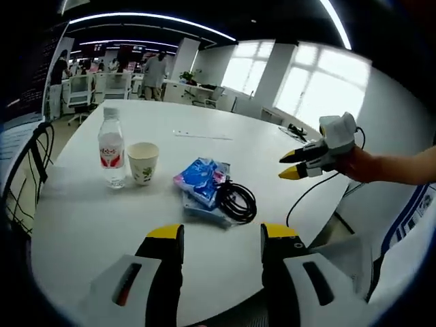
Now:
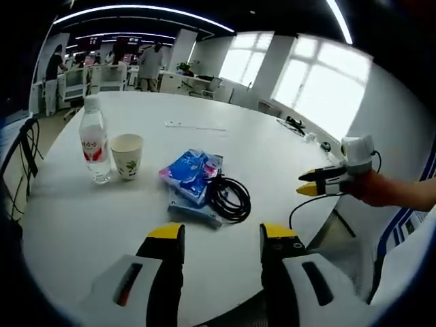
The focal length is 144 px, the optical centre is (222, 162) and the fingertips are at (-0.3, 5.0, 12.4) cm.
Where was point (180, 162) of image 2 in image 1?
[191, 169]
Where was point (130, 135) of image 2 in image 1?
[146, 144]
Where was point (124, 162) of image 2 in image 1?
[140, 168]
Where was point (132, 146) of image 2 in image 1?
[149, 153]
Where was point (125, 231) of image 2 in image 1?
[137, 233]
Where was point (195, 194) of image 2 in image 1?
[206, 198]
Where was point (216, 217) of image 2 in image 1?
[226, 218]
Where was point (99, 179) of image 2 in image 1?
[115, 184]
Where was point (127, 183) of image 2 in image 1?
[142, 188]
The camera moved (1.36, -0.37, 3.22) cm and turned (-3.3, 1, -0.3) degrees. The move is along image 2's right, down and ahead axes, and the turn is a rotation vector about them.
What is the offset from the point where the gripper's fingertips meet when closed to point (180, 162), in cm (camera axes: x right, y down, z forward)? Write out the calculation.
In image 1: (191, 169)
Lens distortion: small
Corrected for the turn = (191, 169) rotated by (3.3, -1, 0.3) degrees = (188, 161)
Parallax in x = 188 - 180 = 8 px, too small to triangulate
Depth by eye ≈ 33.7 cm
Right of the camera ≈ -10.2 cm
Down from the camera ≈ 0.0 cm
Offset = (right, down, depth) - fingertips = (-10.2, 0.0, 33.7) - (-0.3, 5.0, 12.4) = (-9.9, -5.0, 21.3) cm
Between the fingers? no
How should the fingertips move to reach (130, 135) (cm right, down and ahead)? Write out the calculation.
In image 1: (146, 144)
Lens distortion: too large to triangulate
Depth by eye ≈ 25.9 cm
Right of the camera ≈ -19.7 cm
Down from the camera ≈ -5.6 cm
Offset = (right, down, depth) - fingertips = (-19.7, -5.6, 25.9) - (-0.3, 5.0, 12.4) = (-19.4, -10.6, 13.5) cm
Between the fingers? no
